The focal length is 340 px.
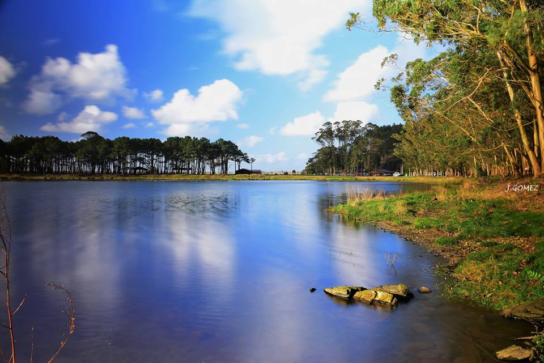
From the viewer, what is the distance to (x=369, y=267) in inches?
475

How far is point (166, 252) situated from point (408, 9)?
17.3 meters

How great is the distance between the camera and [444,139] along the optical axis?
134 feet

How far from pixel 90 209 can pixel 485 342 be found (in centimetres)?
3185

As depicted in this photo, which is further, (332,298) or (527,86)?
(527,86)

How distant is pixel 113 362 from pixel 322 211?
80.9 ft

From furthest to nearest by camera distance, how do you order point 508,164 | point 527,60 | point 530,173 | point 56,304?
point 508,164, point 530,173, point 527,60, point 56,304

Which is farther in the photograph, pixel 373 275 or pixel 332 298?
pixel 373 275

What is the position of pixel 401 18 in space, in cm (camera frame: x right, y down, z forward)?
(719, -904, 1902)

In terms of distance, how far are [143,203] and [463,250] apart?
3165cm

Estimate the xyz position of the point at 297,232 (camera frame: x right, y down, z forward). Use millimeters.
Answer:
(1504, 2991, 19984)

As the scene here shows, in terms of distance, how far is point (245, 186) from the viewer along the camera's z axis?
76.1 meters

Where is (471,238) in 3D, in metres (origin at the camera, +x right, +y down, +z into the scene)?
(8.18, 2.33, 14.02)

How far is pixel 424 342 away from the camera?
6.70 metres

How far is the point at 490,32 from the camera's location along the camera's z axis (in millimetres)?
15828

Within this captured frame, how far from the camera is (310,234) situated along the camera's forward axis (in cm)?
1914

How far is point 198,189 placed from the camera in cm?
6600

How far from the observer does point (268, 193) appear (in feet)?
182

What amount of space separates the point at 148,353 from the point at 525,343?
707 cm

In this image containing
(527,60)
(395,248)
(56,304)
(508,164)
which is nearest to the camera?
(56,304)

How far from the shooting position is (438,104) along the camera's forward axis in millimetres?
31688

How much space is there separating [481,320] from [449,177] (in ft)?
257
